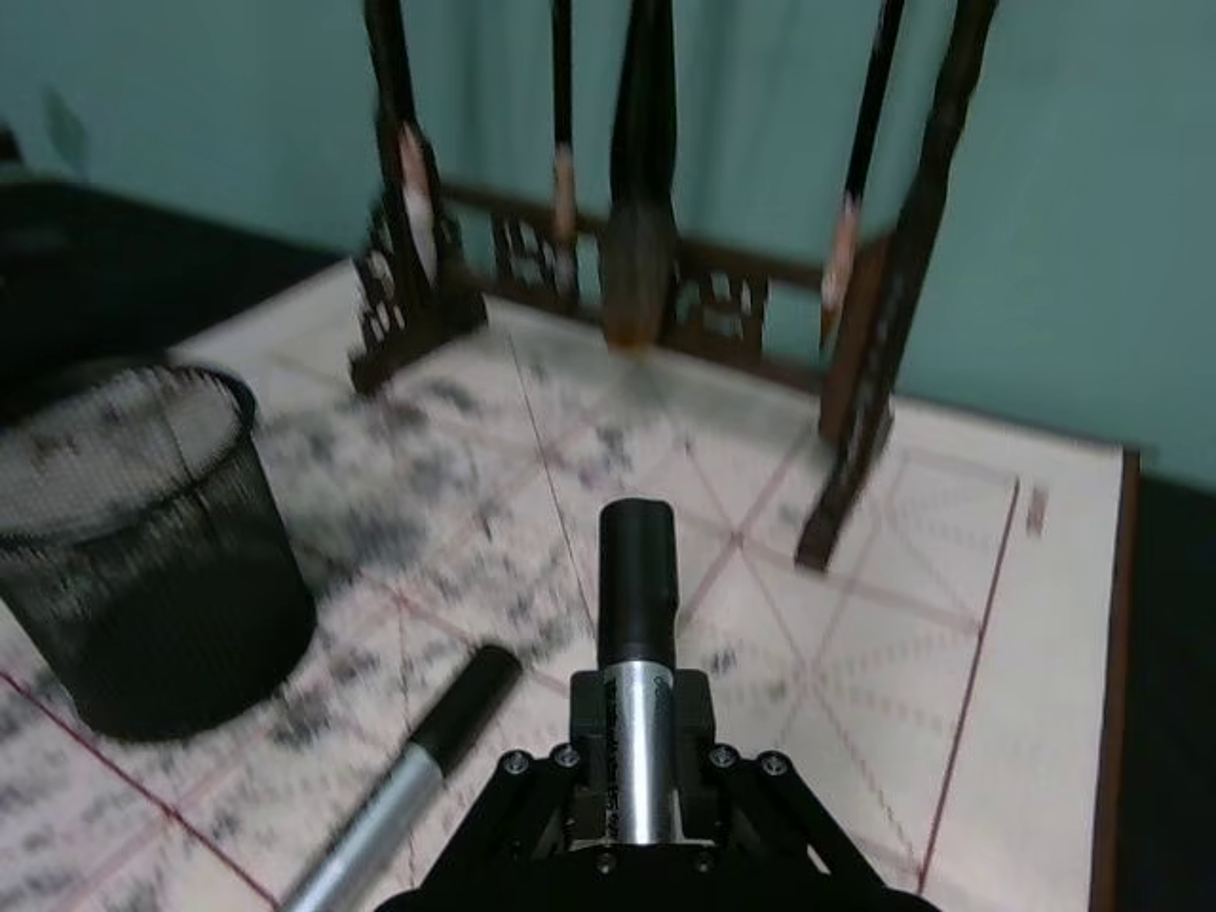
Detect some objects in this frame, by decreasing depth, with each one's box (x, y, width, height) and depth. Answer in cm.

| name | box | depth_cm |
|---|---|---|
| wooden brush stand | [352, 0, 646, 570] | 32.3 |
| calligraphy brush | [551, 0, 27, 300] | 32.1 |
| calligraphy brush | [598, 0, 80, 352] | 29.4 |
| calligraphy brush | [819, 0, 85, 352] | 27.5 |
| black mesh pen holder | [0, 363, 315, 378] | 20.7 |

